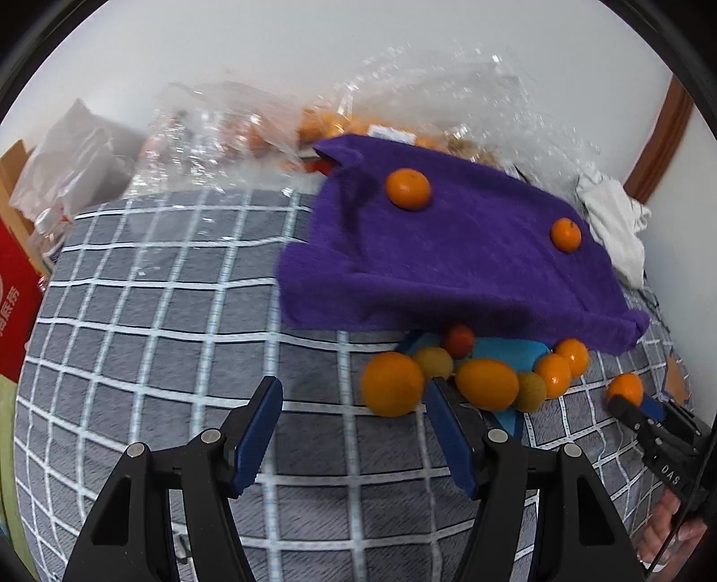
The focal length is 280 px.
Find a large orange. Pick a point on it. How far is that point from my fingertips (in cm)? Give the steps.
Where the fingertips would meet: at (353, 383), depth ≈ 13.1 cm
Large orange: at (392, 380), depth ≈ 13.1 cm
Ahead = object depth − fingertip depth = 13.1 − 13.1 = 0.0 cm
Right of the fingertips ≈ 1.9 cm
Down from the fingertips ≈ -0.1 cm
Straight-line distance = √(ahead² + right² + down²) = √(0.0² + 1.9² + (-0.1)²) = 1.9 cm
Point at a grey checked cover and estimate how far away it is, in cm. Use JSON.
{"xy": [157, 332], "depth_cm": 14.7}
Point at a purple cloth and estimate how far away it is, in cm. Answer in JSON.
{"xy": [476, 259], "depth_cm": 21.9}
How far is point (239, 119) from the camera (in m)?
0.211
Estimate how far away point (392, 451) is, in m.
0.133
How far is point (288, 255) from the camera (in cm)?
13.6
